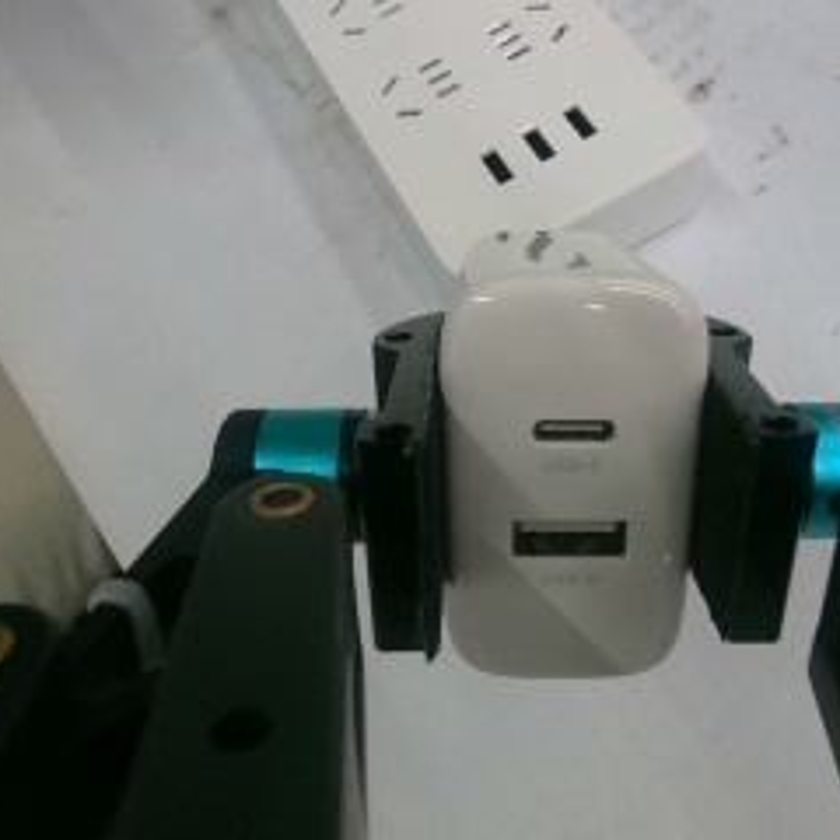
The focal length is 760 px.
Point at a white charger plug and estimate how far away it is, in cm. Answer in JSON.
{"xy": [572, 358], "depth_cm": 9.6}
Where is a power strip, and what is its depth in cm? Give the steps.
Position in the image: (526, 127)
Endpoints: (362, 136), (705, 136)
Size in the image = 705 − 362 = 343 px
True size ≈ 10.2 cm
Depth = focal length × true size ÷ size in the image = 760 × 10.2 ÷ 343 = 22.6 cm
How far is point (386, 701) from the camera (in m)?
0.202
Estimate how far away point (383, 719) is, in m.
0.200
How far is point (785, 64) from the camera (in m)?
0.257
